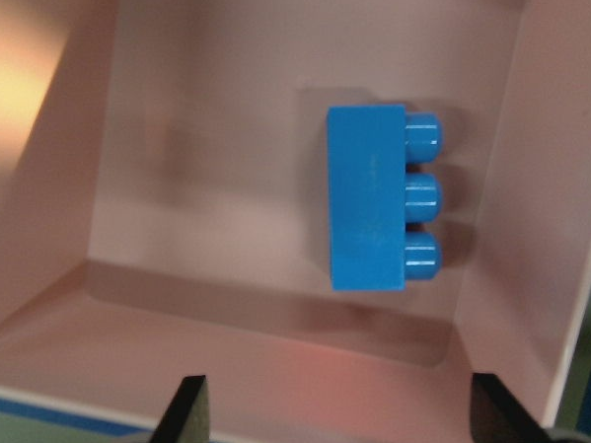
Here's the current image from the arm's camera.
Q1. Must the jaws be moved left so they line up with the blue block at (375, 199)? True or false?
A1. false

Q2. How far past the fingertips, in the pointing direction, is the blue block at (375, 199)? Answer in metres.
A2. 0.084 m

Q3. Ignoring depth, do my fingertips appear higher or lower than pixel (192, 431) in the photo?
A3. higher

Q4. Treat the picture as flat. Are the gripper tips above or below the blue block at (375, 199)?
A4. below

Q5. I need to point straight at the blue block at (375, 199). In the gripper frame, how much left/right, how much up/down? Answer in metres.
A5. 0.023 m to the right, then 0.059 m up

